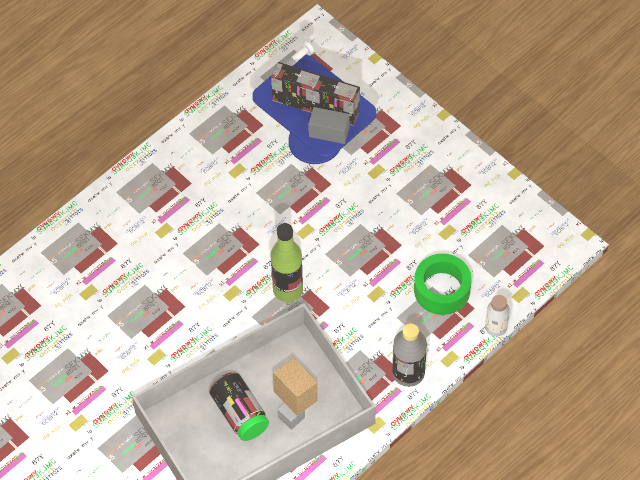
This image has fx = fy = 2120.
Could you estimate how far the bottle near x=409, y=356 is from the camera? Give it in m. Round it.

4.0

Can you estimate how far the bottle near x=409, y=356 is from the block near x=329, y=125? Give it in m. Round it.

0.5

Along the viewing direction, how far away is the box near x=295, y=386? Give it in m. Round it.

4.0

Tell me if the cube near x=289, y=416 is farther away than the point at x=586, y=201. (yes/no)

No

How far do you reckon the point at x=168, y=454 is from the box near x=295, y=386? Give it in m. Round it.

0.3

